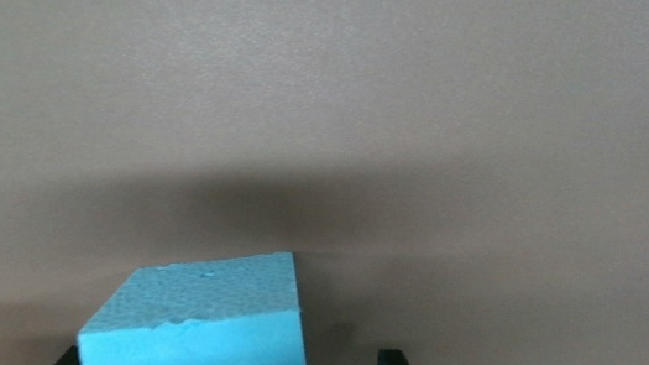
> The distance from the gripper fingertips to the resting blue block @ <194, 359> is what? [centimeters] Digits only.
4.4
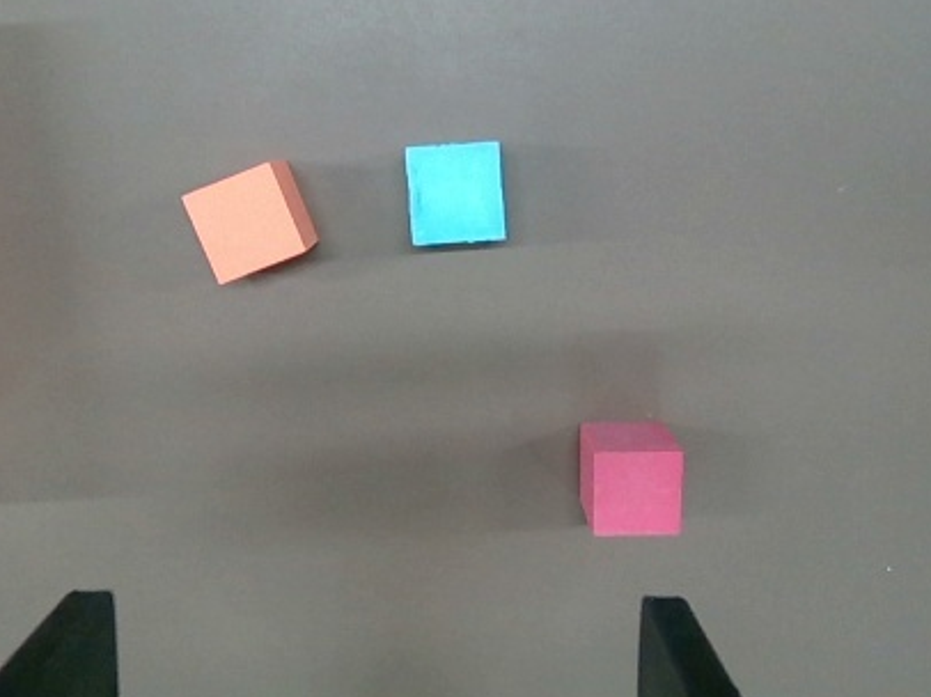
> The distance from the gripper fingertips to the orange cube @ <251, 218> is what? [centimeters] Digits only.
41.3
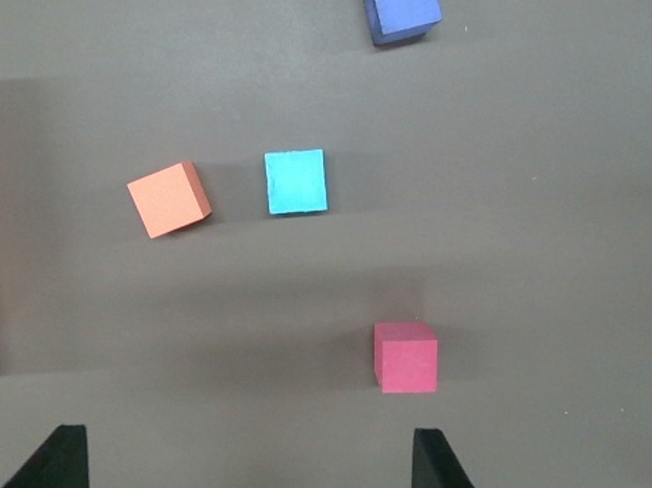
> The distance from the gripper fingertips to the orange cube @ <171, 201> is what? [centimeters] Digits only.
41.5
